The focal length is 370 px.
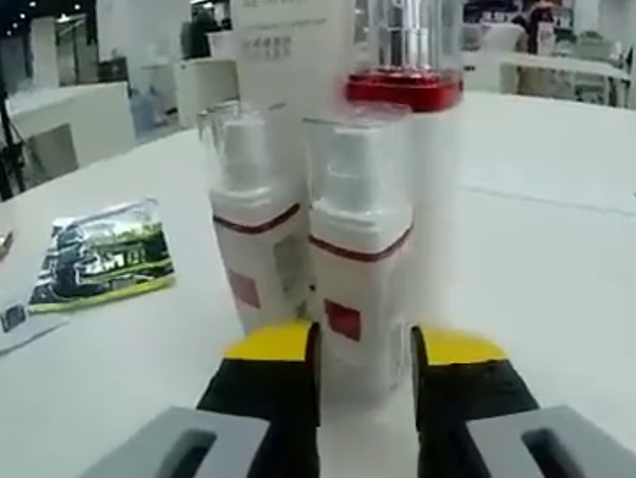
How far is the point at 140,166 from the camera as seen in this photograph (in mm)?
458

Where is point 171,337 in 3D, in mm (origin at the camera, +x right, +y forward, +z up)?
(-83, 196, -58)

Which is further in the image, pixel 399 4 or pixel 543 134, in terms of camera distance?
pixel 543 134

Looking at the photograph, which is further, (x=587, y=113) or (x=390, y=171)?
(x=587, y=113)

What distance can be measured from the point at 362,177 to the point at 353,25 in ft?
0.195

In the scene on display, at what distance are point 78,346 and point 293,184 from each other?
6.66 inches

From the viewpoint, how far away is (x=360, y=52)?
0.121m

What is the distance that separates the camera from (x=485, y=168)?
1.211 ft

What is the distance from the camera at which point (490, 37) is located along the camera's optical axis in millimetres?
2692

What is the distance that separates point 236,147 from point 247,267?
1.76 inches

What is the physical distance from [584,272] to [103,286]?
1.065 ft

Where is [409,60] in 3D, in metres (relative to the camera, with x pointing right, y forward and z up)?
(0.030, 0.111, 0.059)

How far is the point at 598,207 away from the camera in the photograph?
26.5 cm

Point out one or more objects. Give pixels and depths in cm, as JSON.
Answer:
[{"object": "red-collared bottle", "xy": [406, 59], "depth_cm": 11.2}, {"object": "tall white box", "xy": [289, 14], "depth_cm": 12.2}]

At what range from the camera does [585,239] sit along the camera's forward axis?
9.07 inches

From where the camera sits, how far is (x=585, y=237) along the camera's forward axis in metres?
0.232

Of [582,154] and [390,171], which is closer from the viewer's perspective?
[390,171]

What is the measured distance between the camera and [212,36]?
3.014m
